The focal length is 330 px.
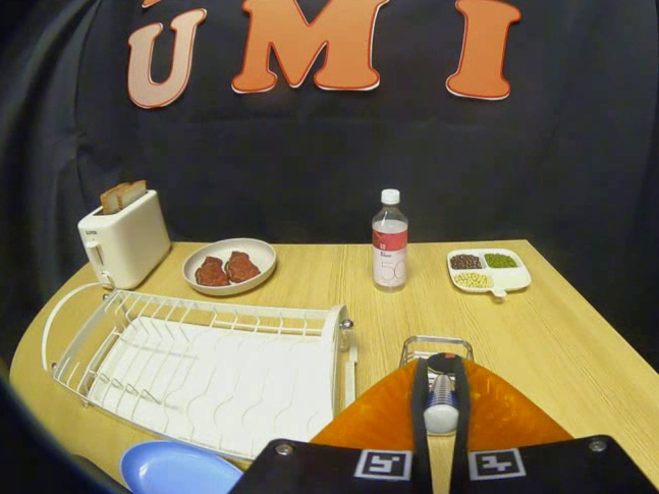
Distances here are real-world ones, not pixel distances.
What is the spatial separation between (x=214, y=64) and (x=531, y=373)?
0.923 metres

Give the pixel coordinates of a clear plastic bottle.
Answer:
(388, 240)

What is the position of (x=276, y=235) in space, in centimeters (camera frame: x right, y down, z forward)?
(-13.6, -3.0, 84.1)

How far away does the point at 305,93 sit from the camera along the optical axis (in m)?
0.669

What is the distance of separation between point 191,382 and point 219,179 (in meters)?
0.575

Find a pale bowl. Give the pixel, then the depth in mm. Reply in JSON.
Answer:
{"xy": [229, 266], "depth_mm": 636}

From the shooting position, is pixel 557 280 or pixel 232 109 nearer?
pixel 557 280

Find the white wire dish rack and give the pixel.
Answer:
(204, 366)

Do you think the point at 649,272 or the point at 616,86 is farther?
the point at 649,272

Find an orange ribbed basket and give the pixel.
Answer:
[509,412]

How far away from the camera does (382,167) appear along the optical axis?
2.388 feet

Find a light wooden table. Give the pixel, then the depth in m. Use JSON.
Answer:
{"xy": [570, 354], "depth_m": 0.347}

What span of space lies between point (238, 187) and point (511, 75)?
0.713 metres

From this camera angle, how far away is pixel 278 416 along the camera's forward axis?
32.4 centimetres

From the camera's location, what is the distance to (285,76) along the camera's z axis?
2.148 feet

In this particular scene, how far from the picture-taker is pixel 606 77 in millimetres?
487

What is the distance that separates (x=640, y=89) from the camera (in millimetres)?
455

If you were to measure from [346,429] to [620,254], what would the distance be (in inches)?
38.27

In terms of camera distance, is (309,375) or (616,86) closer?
(309,375)

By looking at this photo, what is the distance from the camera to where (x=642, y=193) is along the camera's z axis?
0.557 m

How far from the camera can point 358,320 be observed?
49.7cm

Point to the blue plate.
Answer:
[178,478]

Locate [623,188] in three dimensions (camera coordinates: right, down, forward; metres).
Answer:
(0.737, -0.167, 0.594)
